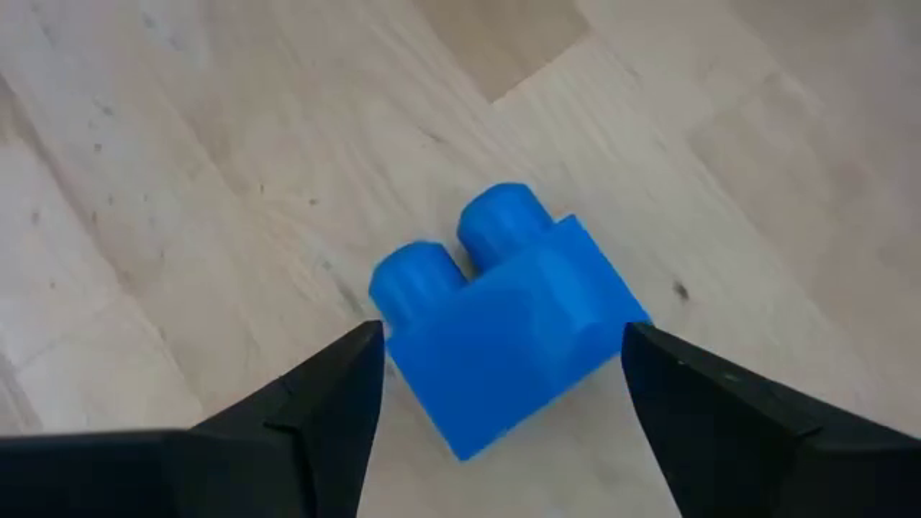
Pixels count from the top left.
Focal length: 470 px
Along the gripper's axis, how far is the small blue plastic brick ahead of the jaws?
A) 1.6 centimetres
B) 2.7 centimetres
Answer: A)
